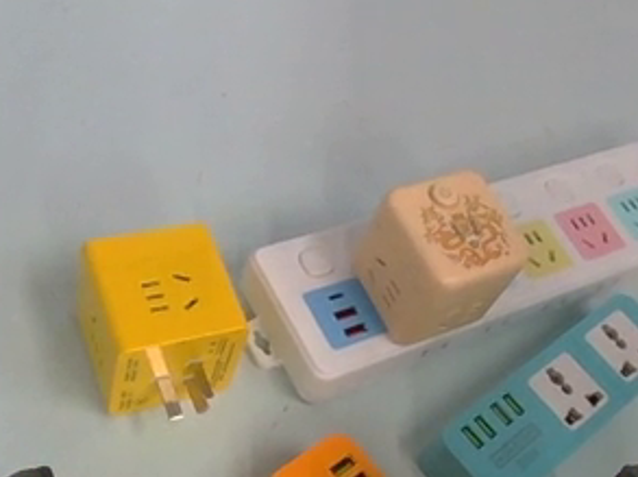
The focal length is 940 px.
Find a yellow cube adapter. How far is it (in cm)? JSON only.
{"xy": [157, 312], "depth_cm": 39.5}
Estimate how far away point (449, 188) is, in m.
0.434
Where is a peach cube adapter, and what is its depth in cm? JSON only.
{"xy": [443, 253], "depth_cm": 41.5}
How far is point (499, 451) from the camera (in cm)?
44.3
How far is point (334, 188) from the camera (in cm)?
53.6
